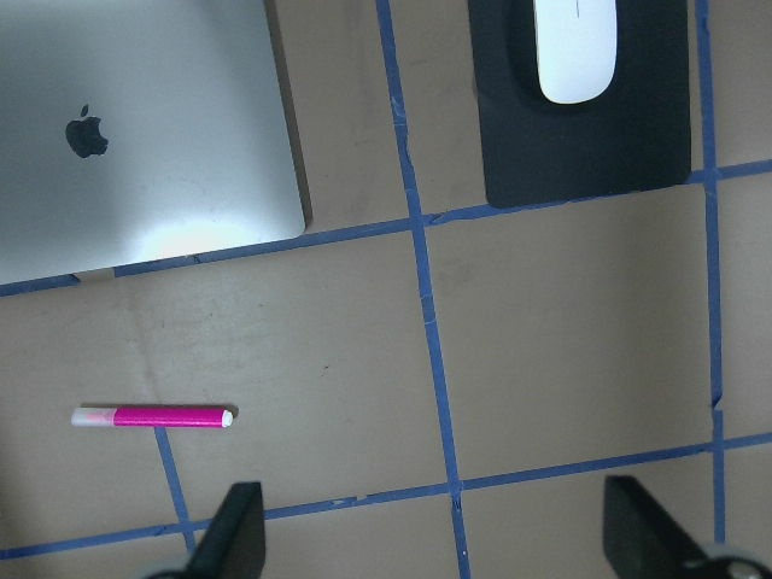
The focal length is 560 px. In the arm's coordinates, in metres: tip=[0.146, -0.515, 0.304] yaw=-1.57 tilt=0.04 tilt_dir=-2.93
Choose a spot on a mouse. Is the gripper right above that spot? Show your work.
Mouse: at (575, 54)
Where the gripper would land: (400, 304)
Gap right in the image ≈ 0.130 m
Gap up in the image ≈ 0.187 m
Image right, in the arm's axes = (cos(yaw), sin(yaw)) = (cos(-1.57), sin(-1.57)) = (0.001, -1.000)
Image up, in the arm's axes = (-sin(yaw), cos(yaw)) = (1.000, 0.001)
Move = gap right × image right + gap up × image up = 0.130 × (0.001, -1.000) + 0.187 × (1.000, 0.001) = (0.187, -0.130) m
Target = tip + move = (0.146, -0.515) + (0.187, -0.130) = (0.333, -0.645) m
Distance to move = √(0.187² + (-0.130)²) = 0.228 m
Lined up (within 0.02 m)? 0.228 ≥ 0.02, so no
